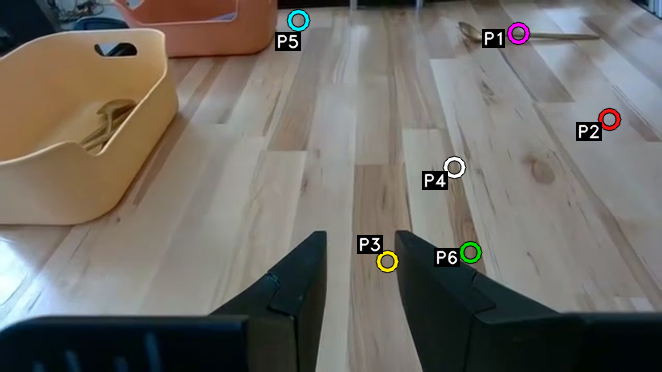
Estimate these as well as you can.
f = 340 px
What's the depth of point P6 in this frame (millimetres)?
about 227 millimetres

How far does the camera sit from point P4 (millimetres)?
about 283 millimetres

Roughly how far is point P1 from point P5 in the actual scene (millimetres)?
about 326 millimetres

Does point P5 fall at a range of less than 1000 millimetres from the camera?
yes

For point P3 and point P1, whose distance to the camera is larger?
point P1

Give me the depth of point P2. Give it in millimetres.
about 314 millimetres

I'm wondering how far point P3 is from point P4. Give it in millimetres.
about 110 millimetres

